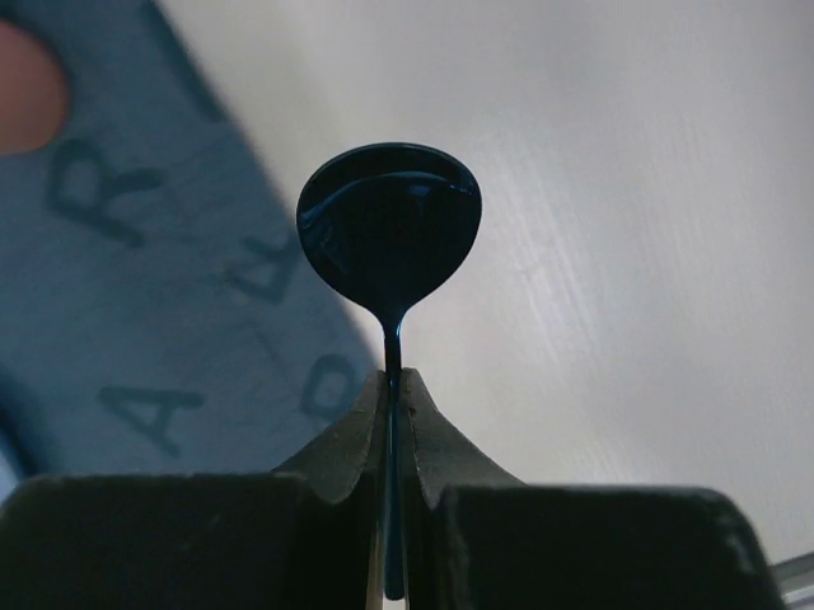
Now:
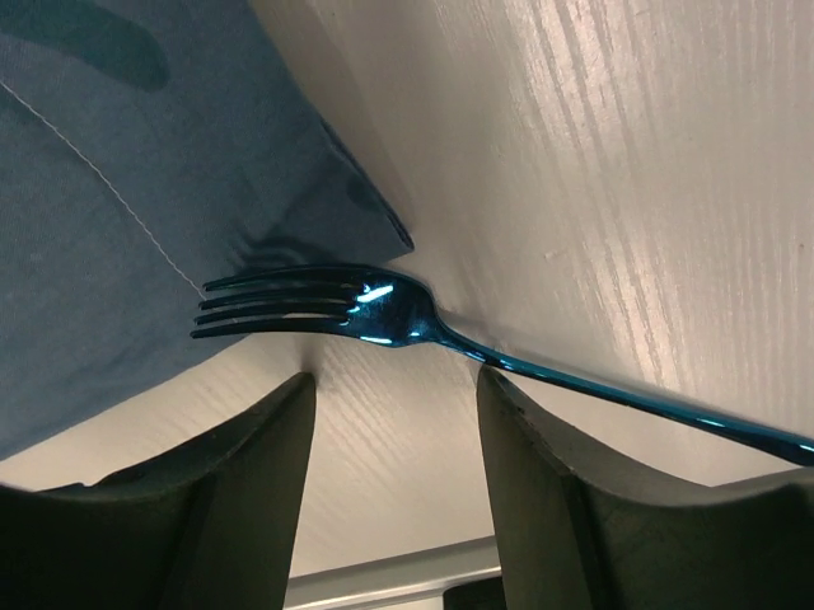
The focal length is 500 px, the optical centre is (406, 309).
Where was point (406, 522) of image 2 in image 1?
out of view
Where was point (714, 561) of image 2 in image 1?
on the gripper
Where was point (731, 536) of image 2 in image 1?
on the gripper
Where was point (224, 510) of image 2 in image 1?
on the gripper
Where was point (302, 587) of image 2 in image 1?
out of view
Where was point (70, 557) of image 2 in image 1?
on the gripper
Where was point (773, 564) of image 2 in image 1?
on the gripper
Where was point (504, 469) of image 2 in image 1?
on the gripper
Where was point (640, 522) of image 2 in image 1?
on the gripper
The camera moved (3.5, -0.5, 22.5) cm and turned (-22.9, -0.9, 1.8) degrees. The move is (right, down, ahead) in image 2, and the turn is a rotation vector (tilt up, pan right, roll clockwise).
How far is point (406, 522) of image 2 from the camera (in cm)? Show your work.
Same point in image 1: out of view, so can't triangulate
Estimated depth ~ 20.7 cm
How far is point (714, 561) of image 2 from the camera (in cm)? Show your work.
Same point in image 1: it moves with the camera, so can't triangulate
Estimated depth ~ 4.3 cm
